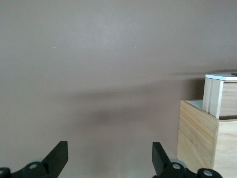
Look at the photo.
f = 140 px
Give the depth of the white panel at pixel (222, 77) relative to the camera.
I'd say 14.5 inches.
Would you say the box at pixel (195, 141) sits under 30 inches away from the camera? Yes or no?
Yes
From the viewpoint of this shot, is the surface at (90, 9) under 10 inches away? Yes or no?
No
